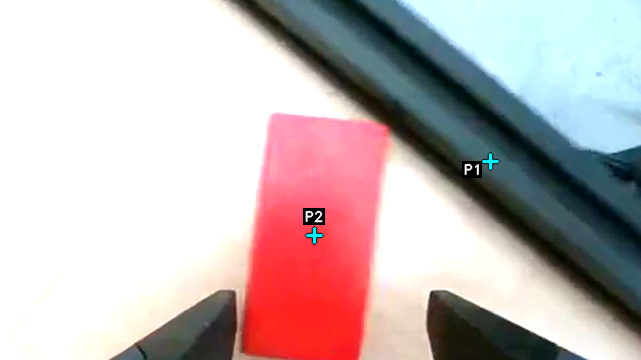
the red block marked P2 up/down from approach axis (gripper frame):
up by 1.8 cm
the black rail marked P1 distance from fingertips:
5.0 cm
